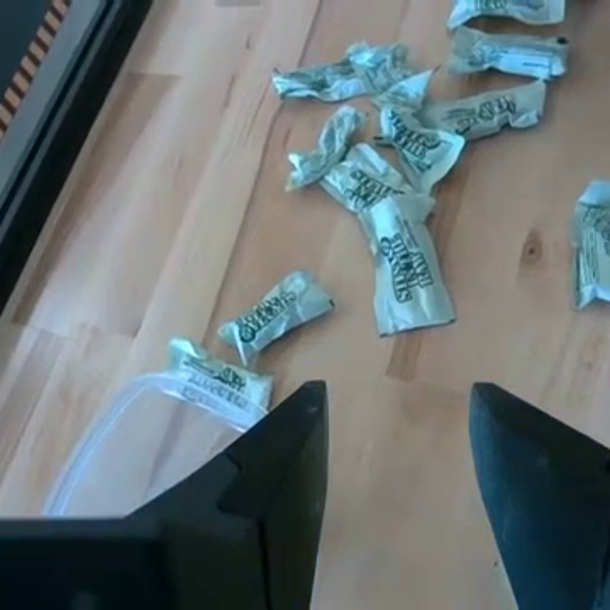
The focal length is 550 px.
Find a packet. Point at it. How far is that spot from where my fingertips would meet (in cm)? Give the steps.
Where the fingertips would meet: pixel (401, 406), depth: about 11.0 cm
Packet: pixel (295, 304), depth: about 24.4 cm
Forward = object depth - fingertip depth = 24.4 - 11.0 = 13.4 cm
Right of the fingertips: about -3.4 cm
Down from the fingertips: about -2.2 cm
Distance = sqrt(forward^2 + right^2 + down^2) = sqrt(13.4^2 + (-3.4)^2 + (-2.2)^2) = 14.0 cm
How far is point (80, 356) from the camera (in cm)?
28.4
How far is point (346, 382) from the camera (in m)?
0.24
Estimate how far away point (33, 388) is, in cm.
28.6
